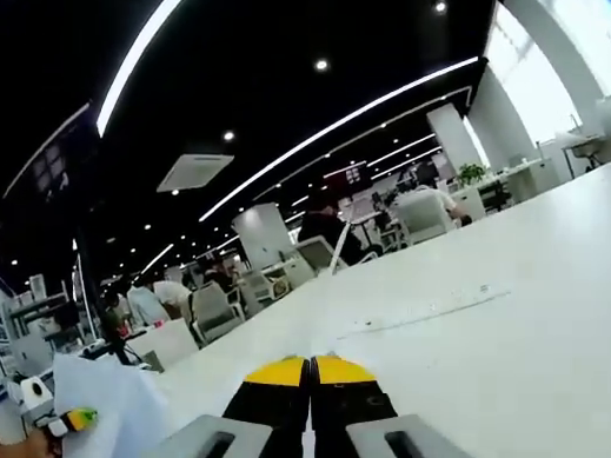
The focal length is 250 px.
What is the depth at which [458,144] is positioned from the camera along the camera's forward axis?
4540mm

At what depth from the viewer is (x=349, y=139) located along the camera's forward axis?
531.6cm

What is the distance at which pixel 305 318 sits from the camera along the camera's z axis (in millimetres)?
576

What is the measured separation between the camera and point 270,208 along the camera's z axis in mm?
6182

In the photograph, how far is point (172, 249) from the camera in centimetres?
552.3

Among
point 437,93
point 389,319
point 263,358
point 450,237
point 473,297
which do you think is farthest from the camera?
point 437,93

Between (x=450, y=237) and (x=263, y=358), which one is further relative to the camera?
(x=450, y=237)

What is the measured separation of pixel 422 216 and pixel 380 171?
444.9 centimetres

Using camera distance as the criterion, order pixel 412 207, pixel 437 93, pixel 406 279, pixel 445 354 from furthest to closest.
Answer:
pixel 437 93, pixel 412 207, pixel 406 279, pixel 445 354

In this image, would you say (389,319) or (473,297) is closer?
(473,297)

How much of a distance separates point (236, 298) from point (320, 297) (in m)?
3.914

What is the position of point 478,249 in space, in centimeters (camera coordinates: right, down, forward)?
(39.5, 3.9, 46.6)

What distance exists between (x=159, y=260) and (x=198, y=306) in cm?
367.7

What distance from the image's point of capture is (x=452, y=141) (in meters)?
4.592

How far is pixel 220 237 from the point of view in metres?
5.875

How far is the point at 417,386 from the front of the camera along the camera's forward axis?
0.181 m

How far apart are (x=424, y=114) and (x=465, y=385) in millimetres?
6558

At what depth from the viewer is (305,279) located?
3.706 metres

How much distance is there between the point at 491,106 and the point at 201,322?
250.93 inches

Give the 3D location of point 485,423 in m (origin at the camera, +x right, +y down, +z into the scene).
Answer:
(0.126, 0.132, 0.096)

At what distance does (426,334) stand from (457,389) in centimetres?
11.9

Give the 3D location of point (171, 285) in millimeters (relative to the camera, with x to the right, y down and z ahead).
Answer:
(-1987, 804, 3211)

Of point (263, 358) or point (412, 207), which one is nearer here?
point (263, 358)
